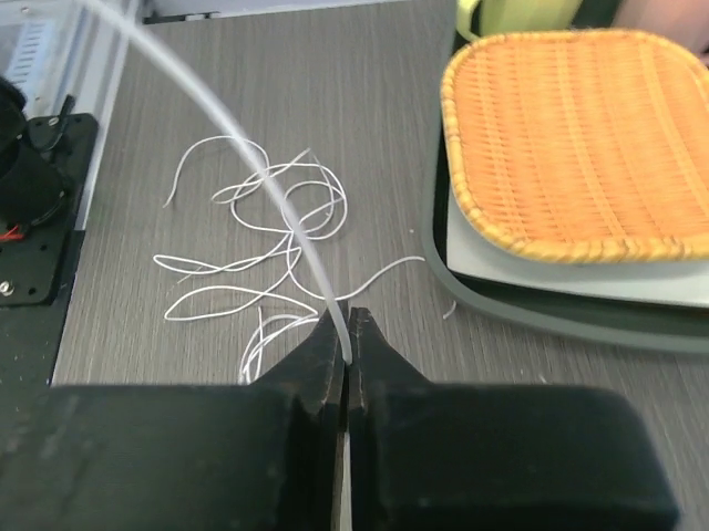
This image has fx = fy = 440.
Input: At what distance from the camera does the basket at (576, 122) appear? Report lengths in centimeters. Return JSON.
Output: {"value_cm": 32.0}
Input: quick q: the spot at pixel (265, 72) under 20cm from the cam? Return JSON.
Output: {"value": false}
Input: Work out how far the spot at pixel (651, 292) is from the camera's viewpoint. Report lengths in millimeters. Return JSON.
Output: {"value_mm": 290}
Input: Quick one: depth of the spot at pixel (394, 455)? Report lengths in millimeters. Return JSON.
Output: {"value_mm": 32}
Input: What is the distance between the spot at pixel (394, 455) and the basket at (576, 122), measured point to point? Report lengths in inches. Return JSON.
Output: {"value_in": 13.8}
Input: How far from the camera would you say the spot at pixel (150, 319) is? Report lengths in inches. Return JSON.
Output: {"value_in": 13.5}
